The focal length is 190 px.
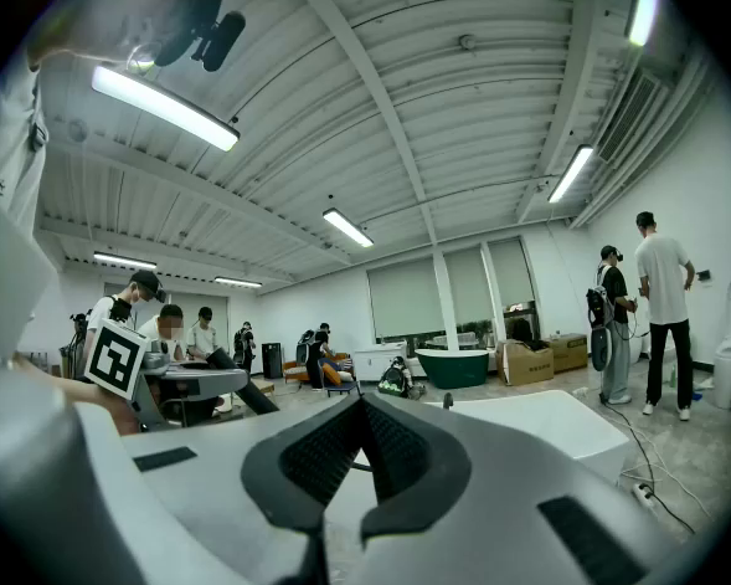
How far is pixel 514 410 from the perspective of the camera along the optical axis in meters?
0.89

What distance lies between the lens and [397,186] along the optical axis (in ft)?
7.14

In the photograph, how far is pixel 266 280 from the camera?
15.734 feet

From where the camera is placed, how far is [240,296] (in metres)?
4.83

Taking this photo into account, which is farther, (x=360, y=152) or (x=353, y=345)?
(x=353, y=345)

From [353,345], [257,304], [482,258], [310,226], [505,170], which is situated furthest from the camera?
[257,304]

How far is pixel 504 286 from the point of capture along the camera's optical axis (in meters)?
3.08

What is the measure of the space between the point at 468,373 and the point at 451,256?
7.382 ft

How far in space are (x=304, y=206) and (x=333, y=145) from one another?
3.250 feet

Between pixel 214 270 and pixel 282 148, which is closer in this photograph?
pixel 282 148

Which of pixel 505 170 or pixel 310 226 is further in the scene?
pixel 310 226

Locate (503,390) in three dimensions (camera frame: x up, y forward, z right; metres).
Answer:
(-1.373, 2.115, 1.956)

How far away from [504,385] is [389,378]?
1.80m

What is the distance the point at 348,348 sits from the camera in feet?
13.76

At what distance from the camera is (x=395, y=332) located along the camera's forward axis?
390.5 cm

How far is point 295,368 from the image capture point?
409.3 centimetres

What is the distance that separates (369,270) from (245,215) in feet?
9.22

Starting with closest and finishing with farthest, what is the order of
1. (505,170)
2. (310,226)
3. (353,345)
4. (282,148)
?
(282,148), (505,170), (310,226), (353,345)

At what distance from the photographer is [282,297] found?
5171 mm

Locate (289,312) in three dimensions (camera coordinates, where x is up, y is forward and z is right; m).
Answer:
(-0.546, 4.999, -2.109)

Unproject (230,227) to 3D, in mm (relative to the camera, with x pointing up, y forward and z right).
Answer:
(973, 2370, -2001)

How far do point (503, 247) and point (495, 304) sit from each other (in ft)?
3.77

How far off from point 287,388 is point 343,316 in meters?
2.03
